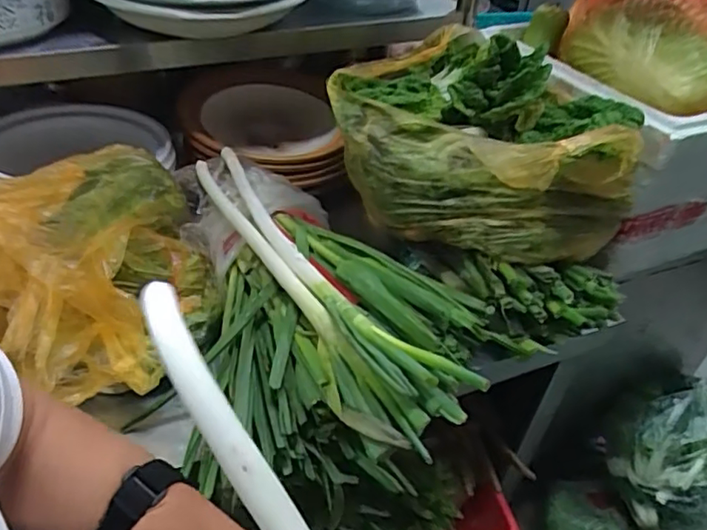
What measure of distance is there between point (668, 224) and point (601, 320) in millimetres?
237

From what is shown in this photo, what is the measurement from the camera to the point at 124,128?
109.1 cm

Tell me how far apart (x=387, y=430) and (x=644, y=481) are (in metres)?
1.052

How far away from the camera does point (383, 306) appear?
64.8cm

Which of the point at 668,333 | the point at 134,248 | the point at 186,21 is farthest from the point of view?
the point at 668,333

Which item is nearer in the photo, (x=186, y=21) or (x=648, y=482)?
(x=186, y=21)

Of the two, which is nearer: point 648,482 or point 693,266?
point 693,266

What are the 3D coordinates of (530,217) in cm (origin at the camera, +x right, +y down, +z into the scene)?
(23.6, -6.3, 81.6)

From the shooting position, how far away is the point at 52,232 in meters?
0.681

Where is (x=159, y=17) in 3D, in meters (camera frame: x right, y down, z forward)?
(-0.272, -0.347, 0.810)

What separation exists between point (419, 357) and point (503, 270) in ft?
0.930

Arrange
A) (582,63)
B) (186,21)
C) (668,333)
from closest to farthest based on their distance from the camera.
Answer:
1. (186,21)
2. (582,63)
3. (668,333)

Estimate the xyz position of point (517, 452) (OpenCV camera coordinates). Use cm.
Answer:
(30.2, 34.8, 112.4)

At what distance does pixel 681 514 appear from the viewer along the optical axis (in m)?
1.336

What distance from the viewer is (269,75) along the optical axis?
1196 mm

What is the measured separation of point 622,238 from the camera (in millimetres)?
946

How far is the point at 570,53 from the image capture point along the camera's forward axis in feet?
3.469

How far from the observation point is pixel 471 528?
4.270 ft

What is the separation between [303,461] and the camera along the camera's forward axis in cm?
63.9

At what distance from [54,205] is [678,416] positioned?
1.334 metres

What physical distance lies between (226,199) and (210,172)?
0.066 m

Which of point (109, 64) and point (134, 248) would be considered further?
point (109, 64)

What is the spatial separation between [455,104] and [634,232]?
1.139 feet
